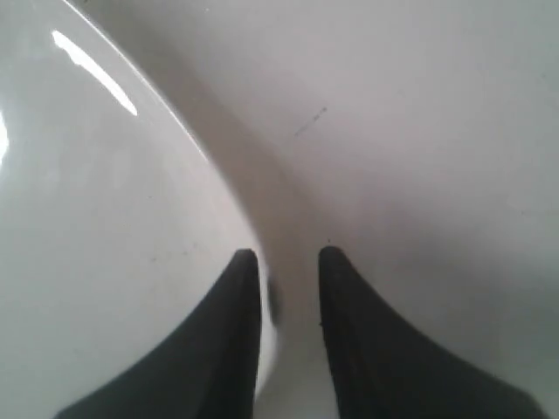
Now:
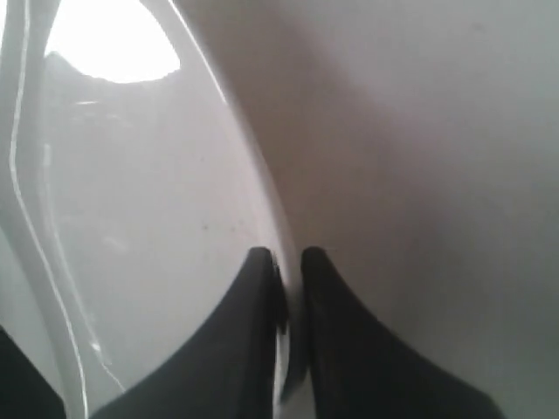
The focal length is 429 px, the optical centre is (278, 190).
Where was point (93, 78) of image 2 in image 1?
out of view
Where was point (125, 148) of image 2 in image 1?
out of view
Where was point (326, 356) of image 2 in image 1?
on the gripper
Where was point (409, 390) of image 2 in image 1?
on the gripper
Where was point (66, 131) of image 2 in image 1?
out of view
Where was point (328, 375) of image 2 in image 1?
on the gripper
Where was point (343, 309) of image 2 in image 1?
on the gripper
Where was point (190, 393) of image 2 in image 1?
on the gripper
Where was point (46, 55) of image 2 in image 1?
out of view
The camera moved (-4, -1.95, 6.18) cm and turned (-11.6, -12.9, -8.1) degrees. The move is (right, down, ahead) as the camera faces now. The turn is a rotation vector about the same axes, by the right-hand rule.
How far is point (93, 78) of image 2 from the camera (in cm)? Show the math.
Same point in image 1: out of view, so can't triangulate
Estimated depth: about 20.6 cm
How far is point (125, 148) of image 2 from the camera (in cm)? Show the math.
Same point in image 1: out of view, so can't triangulate
Estimated depth: about 19.9 cm
